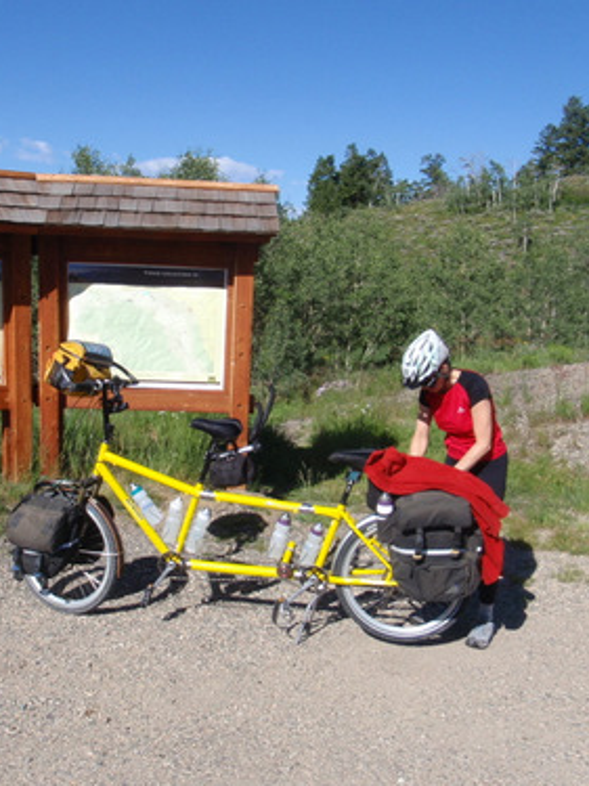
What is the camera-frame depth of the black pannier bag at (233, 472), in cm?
527.7
